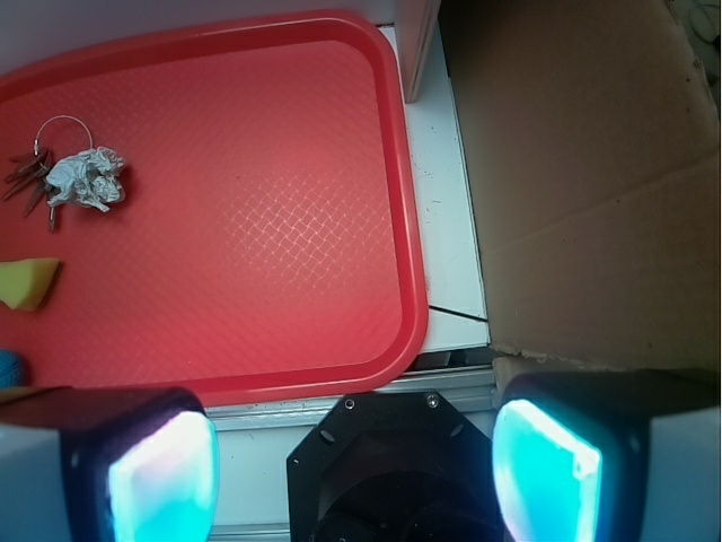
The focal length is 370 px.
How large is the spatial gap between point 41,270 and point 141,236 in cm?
7.9

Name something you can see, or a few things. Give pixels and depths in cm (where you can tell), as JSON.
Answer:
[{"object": "sponge", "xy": [28, 282], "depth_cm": 26.3}, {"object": "cardboard panel", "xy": [586, 169]}]

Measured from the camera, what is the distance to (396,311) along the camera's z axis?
28.4 centimetres

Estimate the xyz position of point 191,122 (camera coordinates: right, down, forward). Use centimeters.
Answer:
(-12.5, -12.7, 30.0)

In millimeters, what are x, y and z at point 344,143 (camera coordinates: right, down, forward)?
(1, -106, 296)

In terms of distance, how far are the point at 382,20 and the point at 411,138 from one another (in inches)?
4.25

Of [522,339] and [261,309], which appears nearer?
[522,339]

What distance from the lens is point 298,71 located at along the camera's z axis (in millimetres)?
303

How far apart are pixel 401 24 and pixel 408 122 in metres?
0.074

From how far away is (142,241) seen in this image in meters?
0.292

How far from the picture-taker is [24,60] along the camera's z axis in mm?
292

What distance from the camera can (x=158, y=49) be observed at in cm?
30.0

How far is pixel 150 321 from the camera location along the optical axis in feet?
0.938

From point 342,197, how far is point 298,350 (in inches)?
4.85

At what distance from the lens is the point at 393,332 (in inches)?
11.12

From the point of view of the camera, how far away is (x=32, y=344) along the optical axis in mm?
286

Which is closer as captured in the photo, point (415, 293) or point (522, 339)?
point (522, 339)
